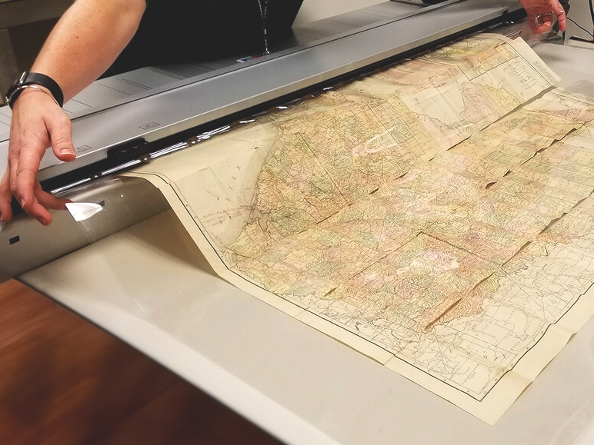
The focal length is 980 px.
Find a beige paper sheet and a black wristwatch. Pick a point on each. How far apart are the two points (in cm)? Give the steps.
Beige paper sheet: pixel (444, 214), depth ~ 133.2 cm
Black wristwatch: pixel (34, 81), depth ~ 123.6 cm
Gap across the image ~ 55.1 cm
Depth gap = 133.2 - 123.6 = 9.6 cm
Total distance = sqrt(gap across the image**2 + depth gap**2) = sqrt(55.1**2 + 9.6**2) = 55.9 cm
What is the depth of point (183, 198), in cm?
124.7
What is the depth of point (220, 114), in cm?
140.0
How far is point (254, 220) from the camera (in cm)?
129.6
